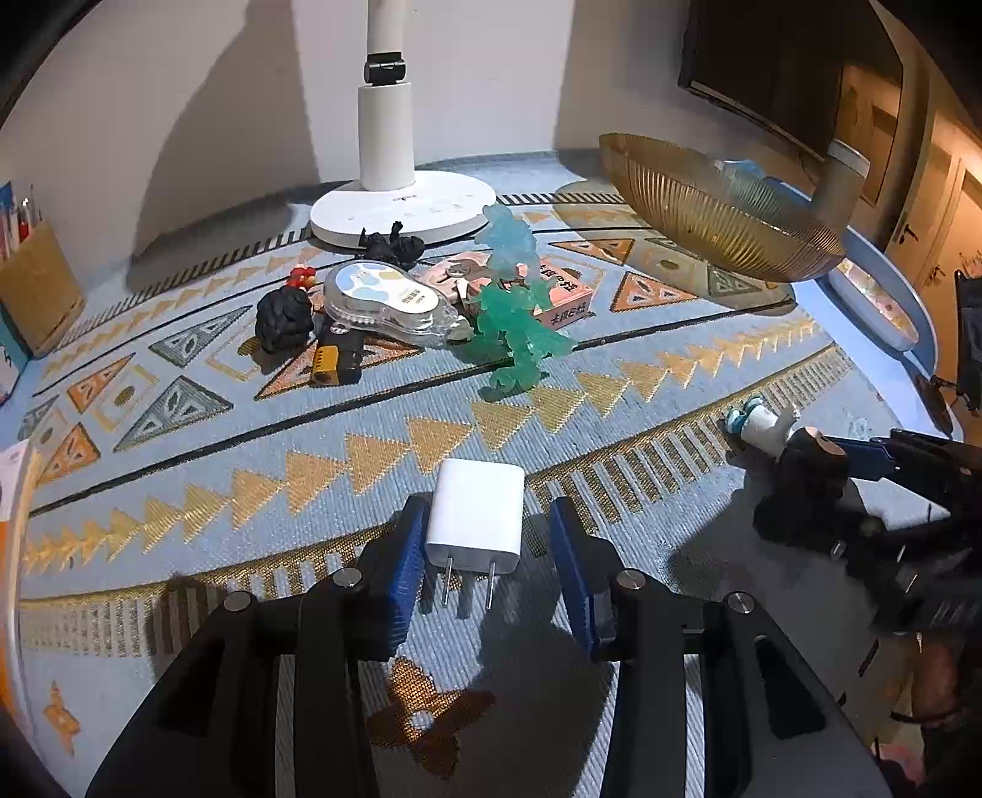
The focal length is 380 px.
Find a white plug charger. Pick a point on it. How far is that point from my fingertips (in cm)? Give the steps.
Where the fingertips would meet: at (486, 508), depth ≈ 13.1 cm
White plug charger: at (475, 514), depth ≈ 10.2 cm
Forward = object depth - fingertip depth = 10.2 - 13.1 = -2.9 cm
Right of the fingertips ≈ -0.3 cm
Down from the fingertips ≈ -0.6 cm
Total distance = sqrt(forward^2 + right^2 + down^2) = sqrt((-2.9)^2 + (-0.3)^2 + (-0.6)^2) = 3.0 cm
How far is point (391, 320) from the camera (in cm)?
17.0
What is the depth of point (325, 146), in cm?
28.5
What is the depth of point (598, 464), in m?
0.145
